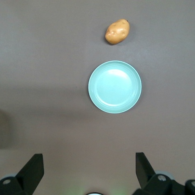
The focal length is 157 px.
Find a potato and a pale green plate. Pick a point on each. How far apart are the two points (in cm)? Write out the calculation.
Potato: at (117, 31), depth ≈ 51.8 cm
Pale green plate: at (114, 86), depth ≈ 59.4 cm
Difference across the image ≈ 17.7 cm
Depth difference = 59.4 − 51.8 = 7.6 cm
Distance = √(difference across the image² + depth difference²) = √(17.7² + 7.6²) = 19.3 cm
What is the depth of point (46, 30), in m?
0.573
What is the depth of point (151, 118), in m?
0.622
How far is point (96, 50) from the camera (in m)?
0.582
